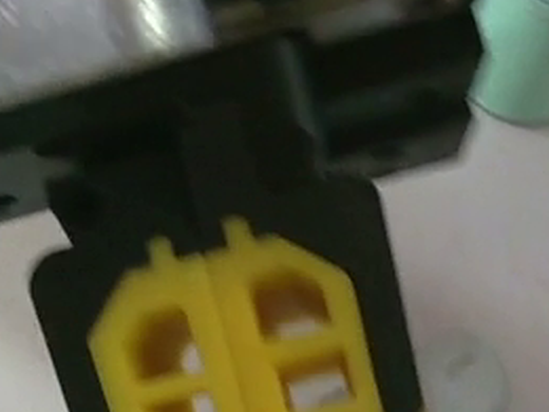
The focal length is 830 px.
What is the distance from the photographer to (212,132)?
116 mm

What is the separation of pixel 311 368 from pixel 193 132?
0.125ft

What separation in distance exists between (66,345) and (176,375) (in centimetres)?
1.6

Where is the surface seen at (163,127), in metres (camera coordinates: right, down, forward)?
(-0.016, -0.011, 0.120)

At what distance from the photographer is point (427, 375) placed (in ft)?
1.199

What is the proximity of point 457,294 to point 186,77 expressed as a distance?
0.308 meters

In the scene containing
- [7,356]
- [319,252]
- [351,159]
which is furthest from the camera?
[7,356]

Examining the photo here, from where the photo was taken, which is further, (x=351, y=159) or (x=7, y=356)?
(x=7, y=356)

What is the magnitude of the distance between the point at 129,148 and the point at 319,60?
0.037 meters

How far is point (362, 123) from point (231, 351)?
55 millimetres

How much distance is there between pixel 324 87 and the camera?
0.459 feet

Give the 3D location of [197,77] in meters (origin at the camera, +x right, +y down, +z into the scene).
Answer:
(-0.011, -0.018, 0.118)

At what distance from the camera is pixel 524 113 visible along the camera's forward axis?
50.1cm

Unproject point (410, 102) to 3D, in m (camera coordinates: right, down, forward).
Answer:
(0.024, -0.018, 0.149)

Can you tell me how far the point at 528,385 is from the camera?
37.6cm

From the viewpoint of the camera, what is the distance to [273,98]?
0.385 ft

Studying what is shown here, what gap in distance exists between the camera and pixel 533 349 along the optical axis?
39.1cm

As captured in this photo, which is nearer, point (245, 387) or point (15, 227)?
point (245, 387)

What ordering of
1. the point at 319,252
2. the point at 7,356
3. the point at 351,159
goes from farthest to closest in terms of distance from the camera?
1. the point at 7,356
2. the point at 351,159
3. the point at 319,252

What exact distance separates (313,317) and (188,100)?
37 millimetres

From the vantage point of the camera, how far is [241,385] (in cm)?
11.8

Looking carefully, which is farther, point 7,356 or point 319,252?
point 7,356

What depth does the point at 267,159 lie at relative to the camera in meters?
0.116
